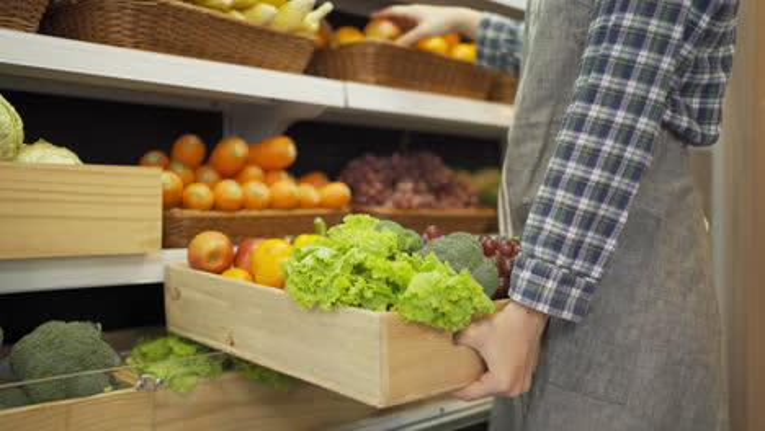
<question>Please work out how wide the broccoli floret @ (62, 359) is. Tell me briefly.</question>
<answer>Maybe 0.16 m.</answer>
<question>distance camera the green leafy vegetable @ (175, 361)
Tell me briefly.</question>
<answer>1.69 m.</answer>
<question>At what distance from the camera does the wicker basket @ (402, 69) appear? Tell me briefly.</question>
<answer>The wicker basket @ (402, 69) sits about 2.18 m away.</answer>
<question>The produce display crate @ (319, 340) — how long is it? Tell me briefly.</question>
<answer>Probably 0.46 m.</answer>
